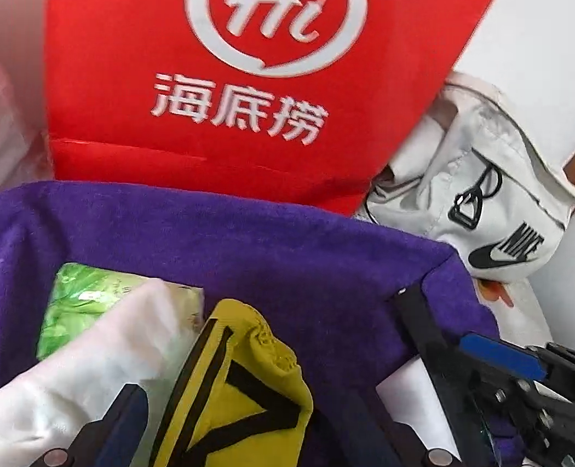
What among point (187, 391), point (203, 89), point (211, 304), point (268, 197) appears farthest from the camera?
point (268, 197)

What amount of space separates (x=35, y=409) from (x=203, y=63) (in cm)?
16.6

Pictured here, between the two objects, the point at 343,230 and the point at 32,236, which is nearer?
the point at 32,236

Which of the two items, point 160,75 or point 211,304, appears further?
point 211,304

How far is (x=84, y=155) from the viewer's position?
0.179m

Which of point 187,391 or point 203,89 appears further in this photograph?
point 203,89

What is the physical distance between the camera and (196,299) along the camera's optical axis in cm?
15.8

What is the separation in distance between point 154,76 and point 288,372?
16.3 cm

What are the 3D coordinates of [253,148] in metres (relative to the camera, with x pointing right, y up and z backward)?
(-0.019, 0.052, -0.199)

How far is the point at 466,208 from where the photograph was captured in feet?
0.892

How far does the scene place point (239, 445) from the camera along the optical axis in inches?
4.60

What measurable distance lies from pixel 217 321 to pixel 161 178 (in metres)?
0.111

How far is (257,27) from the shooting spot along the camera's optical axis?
14.4cm

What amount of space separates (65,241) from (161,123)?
86 mm

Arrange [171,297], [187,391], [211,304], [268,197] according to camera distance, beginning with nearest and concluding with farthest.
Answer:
[187,391] → [171,297] → [211,304] → [268,197]

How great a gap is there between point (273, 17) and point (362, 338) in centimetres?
20.2

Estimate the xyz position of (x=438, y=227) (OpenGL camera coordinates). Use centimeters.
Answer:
(13.5, 1.0, -28.1)

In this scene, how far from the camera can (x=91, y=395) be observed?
8.4 cm

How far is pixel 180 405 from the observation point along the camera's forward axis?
0.108 metres

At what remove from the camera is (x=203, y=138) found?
188 mm

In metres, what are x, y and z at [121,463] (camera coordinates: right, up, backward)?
(-0.045, -0.062, -0.068)

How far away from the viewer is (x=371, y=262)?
26.3cm

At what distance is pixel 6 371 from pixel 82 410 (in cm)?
5.4
